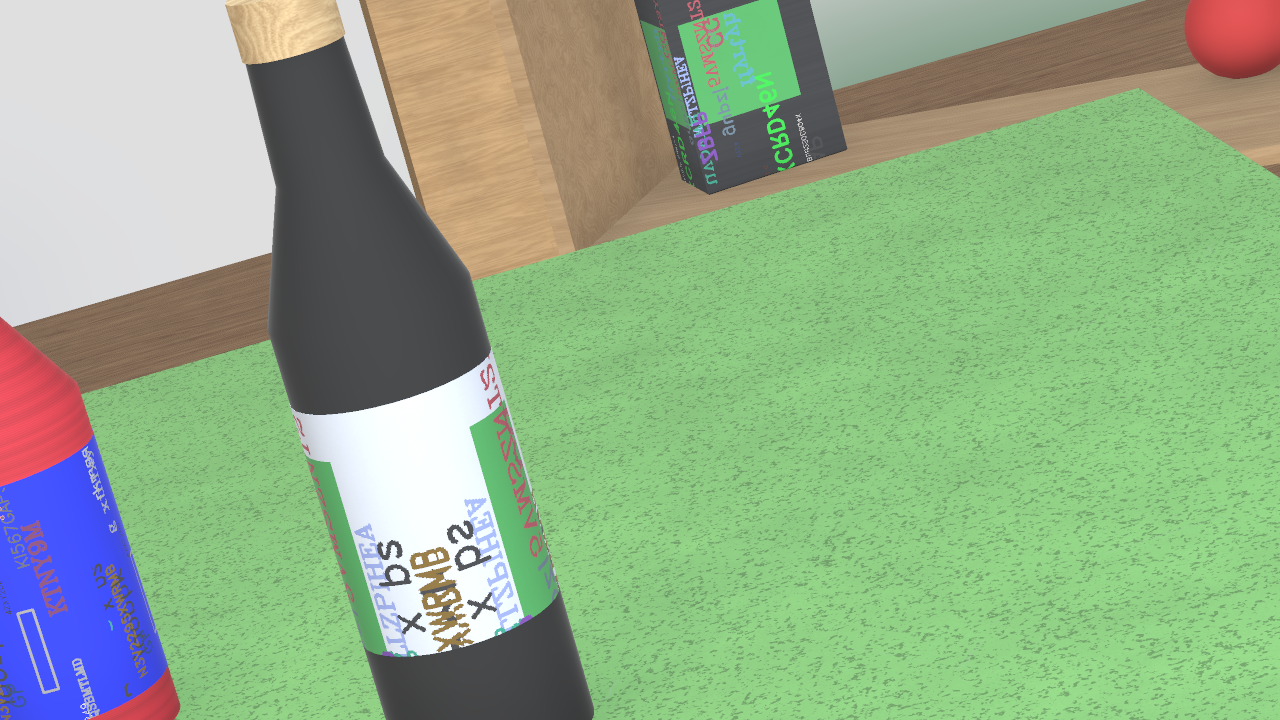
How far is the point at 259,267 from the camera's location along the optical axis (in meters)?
5.193

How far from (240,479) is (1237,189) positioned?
0.408m

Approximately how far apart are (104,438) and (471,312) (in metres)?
0.523

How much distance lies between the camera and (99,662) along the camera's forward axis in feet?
3.681

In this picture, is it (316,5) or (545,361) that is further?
(545,361)

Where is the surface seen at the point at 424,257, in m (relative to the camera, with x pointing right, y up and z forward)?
(-0.060, 0.029, 1.004)

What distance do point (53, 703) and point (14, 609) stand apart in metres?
0.033

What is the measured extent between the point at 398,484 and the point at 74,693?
6.77 inches

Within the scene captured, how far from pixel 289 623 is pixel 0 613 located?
0.415 feet

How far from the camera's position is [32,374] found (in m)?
1.111

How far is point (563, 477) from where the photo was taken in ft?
4.216

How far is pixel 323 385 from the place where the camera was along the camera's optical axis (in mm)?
1003

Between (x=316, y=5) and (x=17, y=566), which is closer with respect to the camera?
(x=316, y=5)

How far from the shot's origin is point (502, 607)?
1.021 meters

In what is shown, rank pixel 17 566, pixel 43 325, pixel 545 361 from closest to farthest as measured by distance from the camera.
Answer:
1. pixel 17 566
2. pixel 545 361
3. pixel 43 325

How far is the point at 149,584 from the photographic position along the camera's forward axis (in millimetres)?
1292

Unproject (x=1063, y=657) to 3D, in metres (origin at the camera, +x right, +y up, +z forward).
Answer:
(0.119, -0.083, 1.003)

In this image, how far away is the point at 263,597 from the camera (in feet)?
4.080

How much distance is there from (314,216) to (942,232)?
518 millimetres

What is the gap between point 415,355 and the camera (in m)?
0.999

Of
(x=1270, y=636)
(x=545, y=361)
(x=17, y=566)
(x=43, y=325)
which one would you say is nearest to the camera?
(x=1270, y=636)

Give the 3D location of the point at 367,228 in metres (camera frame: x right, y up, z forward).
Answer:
(-0.076, 0.037, 0.997)

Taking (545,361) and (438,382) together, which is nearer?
(438,382)
